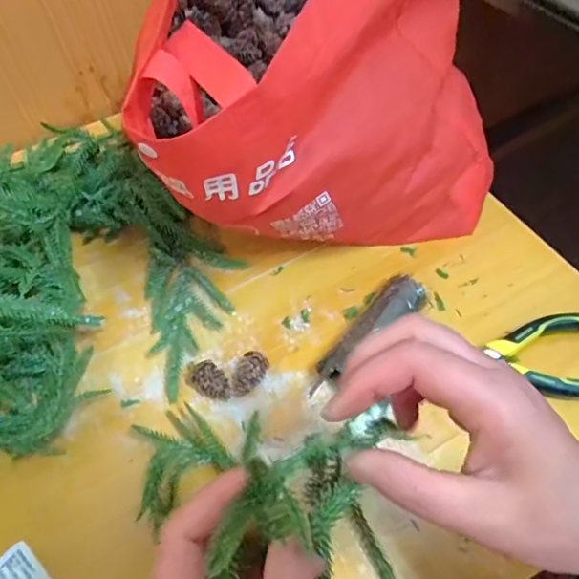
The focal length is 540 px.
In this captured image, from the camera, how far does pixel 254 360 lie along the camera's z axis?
412mm

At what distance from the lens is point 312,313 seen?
17.96 inches

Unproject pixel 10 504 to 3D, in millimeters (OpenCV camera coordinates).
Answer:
(-201, 155, 386)

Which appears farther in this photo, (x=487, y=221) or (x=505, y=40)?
(x=505, y=40)

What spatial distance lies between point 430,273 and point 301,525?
1.040 ft

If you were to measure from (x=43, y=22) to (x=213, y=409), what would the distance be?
43.1cm

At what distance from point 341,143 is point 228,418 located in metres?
0.222

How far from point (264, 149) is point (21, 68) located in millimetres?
379

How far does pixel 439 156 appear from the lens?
0.451m

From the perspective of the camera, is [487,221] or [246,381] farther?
[487,221]

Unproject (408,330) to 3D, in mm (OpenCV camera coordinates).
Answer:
(49, 17, 222)

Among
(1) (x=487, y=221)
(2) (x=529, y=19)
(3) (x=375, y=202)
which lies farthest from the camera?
(2) (x=529, y=19)

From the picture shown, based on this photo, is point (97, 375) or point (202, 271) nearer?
point (97, 375)

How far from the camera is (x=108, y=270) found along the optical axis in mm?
502

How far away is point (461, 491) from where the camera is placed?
19.7 cm

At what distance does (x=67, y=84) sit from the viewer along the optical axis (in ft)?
1.939

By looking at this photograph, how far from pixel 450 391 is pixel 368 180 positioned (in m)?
0.263

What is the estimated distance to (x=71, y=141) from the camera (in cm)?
48.2

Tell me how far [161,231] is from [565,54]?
535mm

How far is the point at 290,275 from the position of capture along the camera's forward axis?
482mm

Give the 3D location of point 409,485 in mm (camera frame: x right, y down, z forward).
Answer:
(45, 74, 202)

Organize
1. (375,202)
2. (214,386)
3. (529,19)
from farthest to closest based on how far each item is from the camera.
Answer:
(529,19) > (375,202) > (214,386)

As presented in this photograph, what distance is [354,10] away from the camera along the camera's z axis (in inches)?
14.21
